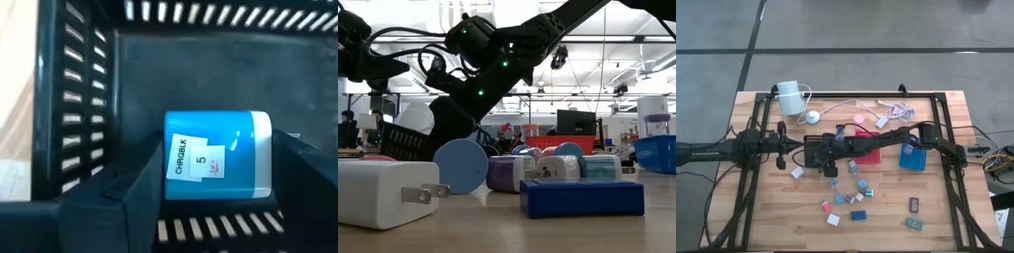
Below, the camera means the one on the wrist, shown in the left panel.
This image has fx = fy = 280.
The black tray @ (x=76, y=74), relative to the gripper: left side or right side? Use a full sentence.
With respect to the fingers, the black tray @ (x=76, y=74) is located on the left.
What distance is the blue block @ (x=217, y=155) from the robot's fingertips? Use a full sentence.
The distance from the fingertips to the blue block @ (x=217, y=155) is 15mm.
